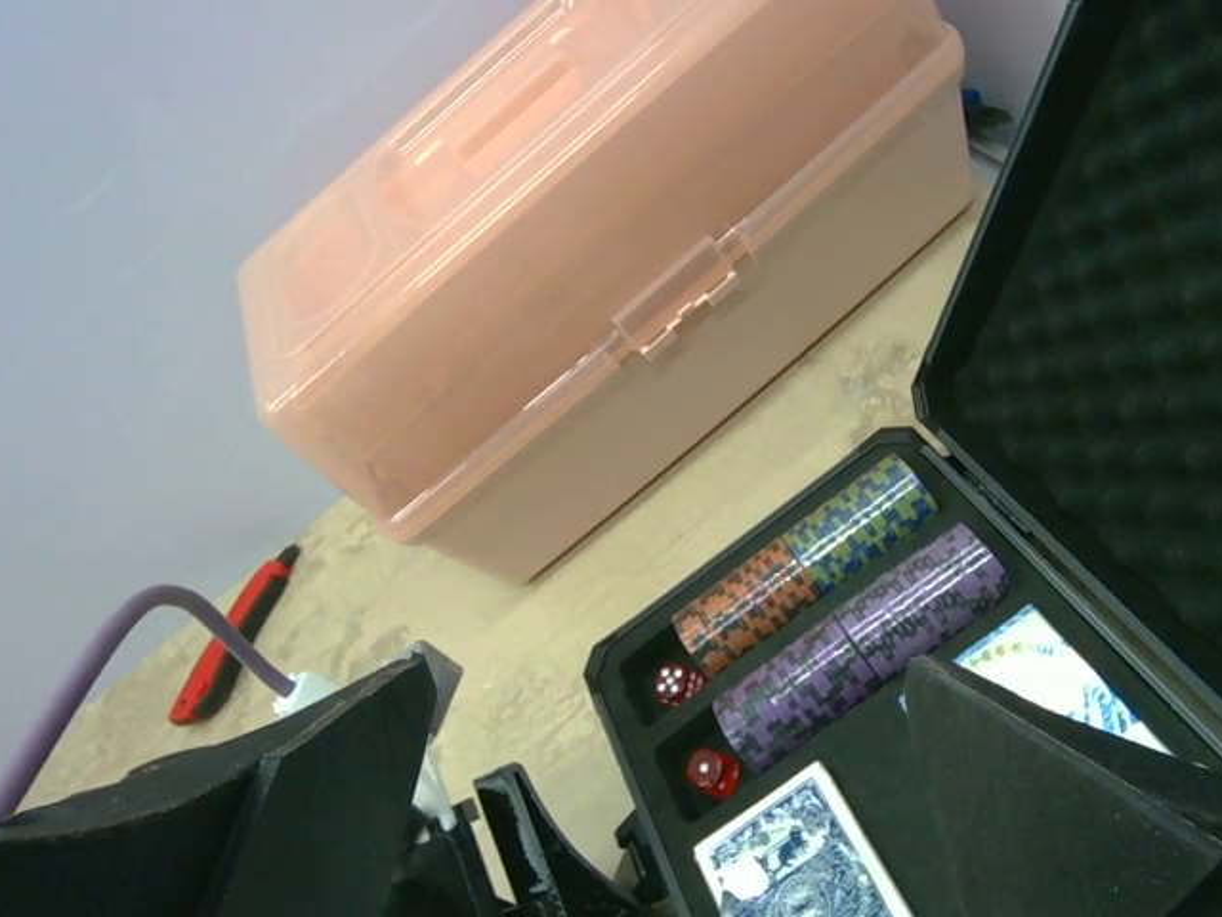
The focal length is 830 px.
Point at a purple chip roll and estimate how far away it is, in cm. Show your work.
Location: (927, 597)
Edge pixels: (858, 647), (990, 552)
Apparent span = √((990 − 858)² + (647 − 552)²) = 163 px
Real span ≈ 6.6 cm
Depth = focal length × real span ÷ apparent span = 830 × 6.6 ÷ 163 = 33.6 cm
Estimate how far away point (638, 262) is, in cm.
43.6
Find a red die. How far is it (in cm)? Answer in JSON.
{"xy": [715, 765], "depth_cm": 37.2}
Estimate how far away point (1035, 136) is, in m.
0.331
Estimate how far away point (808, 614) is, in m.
0.381
